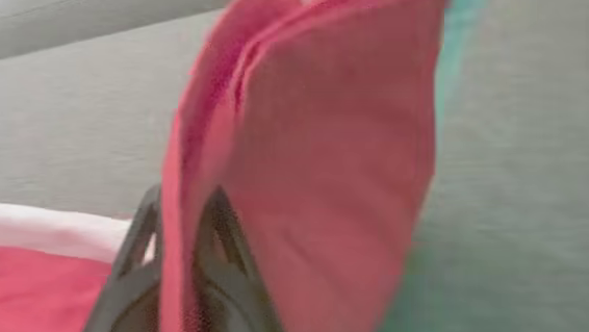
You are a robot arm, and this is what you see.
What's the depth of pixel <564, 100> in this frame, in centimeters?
21.9

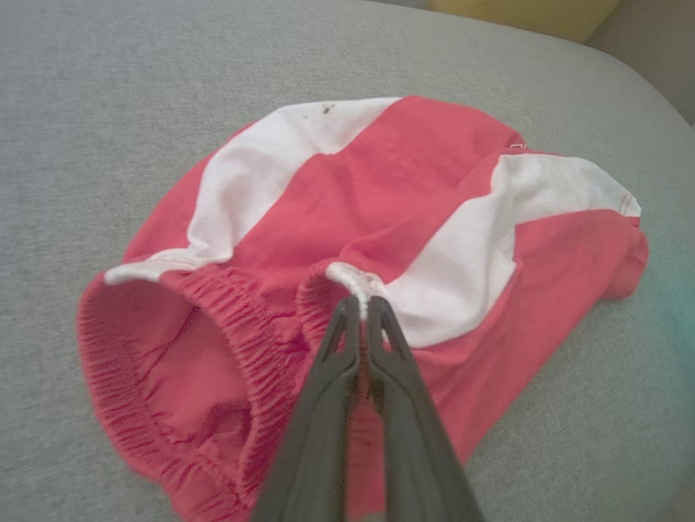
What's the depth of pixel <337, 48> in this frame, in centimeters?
27.0

